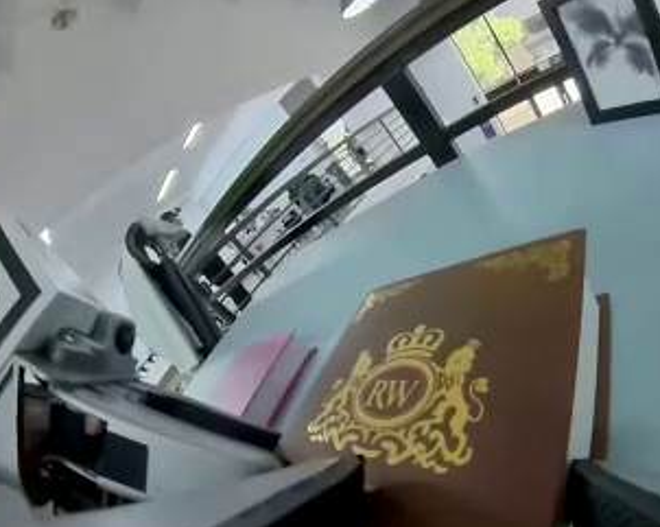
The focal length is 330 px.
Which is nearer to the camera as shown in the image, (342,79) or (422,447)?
(422,447)

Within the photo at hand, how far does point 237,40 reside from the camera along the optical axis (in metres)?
4.19

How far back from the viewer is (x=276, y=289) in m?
0.78

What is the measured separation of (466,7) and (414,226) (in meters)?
0.42

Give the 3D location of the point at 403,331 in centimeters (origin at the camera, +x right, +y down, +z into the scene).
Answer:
(3.3, 3.2, 15.0)

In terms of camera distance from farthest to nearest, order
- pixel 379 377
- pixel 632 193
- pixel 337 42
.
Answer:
pixel 337 42, pixel 632 193, pixel 379 377

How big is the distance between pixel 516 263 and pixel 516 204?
0.19 meters

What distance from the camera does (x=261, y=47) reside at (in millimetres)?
4433

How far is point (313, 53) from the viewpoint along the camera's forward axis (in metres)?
5.09

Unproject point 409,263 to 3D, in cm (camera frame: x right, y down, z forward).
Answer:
(8.5, -0.1, 35.5)

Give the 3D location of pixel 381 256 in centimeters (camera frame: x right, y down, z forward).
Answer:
(6.6, -0.9, 43.6)

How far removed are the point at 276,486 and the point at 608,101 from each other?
0.42 meters

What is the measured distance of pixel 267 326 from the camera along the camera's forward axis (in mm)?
591

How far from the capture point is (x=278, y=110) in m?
5.89

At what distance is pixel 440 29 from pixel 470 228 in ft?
1.51

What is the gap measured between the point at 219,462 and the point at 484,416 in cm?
11.0

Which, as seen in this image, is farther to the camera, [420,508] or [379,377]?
[379,377]

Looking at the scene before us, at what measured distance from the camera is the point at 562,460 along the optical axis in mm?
69

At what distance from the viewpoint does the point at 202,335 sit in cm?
106.4

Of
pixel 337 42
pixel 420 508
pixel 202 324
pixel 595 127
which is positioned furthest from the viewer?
pixel 337 42

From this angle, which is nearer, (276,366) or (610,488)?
(610,488)

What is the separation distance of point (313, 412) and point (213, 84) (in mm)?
4598

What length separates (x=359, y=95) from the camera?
2.303 feet
